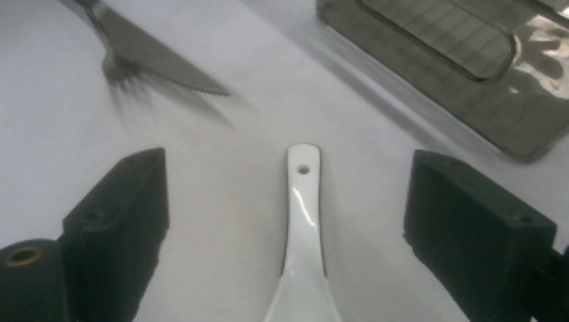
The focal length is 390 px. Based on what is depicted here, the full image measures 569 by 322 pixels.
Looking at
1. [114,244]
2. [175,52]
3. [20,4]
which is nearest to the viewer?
[114,244]

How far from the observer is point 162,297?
170 millimetres

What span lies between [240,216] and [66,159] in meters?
0.11

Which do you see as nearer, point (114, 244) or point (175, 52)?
point (114, 244)

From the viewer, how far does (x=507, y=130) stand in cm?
18.4

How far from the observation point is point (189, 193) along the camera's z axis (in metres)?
0.19

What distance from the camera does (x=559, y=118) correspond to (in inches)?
6.35

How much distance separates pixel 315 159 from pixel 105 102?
0.432ft

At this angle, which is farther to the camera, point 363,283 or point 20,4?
point 20,4

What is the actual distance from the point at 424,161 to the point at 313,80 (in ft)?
0.46

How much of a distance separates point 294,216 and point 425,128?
86 millimetres

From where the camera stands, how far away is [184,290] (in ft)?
0.56

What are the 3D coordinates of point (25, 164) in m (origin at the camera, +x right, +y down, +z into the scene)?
(-0.146, 0.002, 0.206)

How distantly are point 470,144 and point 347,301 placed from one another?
0.10 m

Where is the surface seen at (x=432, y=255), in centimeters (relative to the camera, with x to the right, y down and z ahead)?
(3.4, 2.2, 9.3)

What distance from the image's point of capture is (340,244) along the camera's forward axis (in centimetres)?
17.9

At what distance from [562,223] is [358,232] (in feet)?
0.29

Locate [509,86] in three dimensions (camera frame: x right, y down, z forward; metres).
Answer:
(0.093, -0.031, 0.167)

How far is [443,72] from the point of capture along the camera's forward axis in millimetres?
191

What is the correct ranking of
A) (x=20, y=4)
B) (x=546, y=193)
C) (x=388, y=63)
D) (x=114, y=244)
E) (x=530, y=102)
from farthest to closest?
(x=20, y=4)
(x=388, y=63)
(x=546, y=193)
(x=530, y=102)
(x=114, y=244)

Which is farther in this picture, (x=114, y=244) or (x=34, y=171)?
(x=34, y=171)

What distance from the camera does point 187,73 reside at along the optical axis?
210 millimetres

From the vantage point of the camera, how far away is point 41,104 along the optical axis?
22.6 centimetres
